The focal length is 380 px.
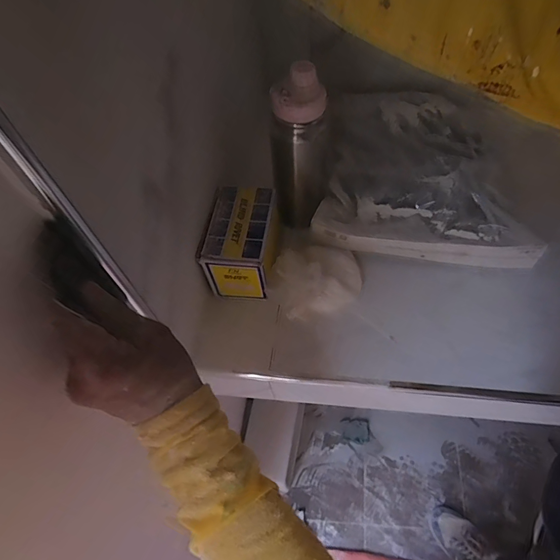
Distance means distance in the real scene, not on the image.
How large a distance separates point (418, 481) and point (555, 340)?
925 millimetres

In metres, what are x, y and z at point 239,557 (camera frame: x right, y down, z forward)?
(-0.028, 0.191, 0.266)

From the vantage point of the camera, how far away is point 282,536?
0.277m

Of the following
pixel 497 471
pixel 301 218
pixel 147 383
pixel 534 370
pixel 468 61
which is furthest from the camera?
pixel 497 471

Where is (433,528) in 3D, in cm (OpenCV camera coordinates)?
(46.6, 75.3, 112.2)

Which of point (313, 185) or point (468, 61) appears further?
point (313, 185)

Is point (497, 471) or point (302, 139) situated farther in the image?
point (497, 471)

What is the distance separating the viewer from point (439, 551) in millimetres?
1127

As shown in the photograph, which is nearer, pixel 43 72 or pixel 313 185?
pixel 43 72

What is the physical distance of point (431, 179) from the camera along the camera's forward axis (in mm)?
549

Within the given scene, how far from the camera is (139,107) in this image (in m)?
0.352

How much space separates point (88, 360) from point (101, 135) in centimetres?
18.9

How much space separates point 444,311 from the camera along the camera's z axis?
0.552m

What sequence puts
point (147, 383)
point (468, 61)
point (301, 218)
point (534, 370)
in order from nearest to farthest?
point (468, 61), point (147, 383), point (534, 370), point (301, 218)

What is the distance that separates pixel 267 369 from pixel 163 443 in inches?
9.20

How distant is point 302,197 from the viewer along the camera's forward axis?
1.931 ft

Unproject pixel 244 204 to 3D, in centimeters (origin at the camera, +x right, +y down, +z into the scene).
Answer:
(-4.9, -10.6, 54.9)

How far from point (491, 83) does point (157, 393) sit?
0.278 meters

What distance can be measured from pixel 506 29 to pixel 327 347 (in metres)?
0.406

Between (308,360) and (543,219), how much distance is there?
0.412 m

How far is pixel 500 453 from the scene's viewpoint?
1.262m

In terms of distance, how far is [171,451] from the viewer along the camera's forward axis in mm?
291

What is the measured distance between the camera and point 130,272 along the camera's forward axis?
35.7 centimetres
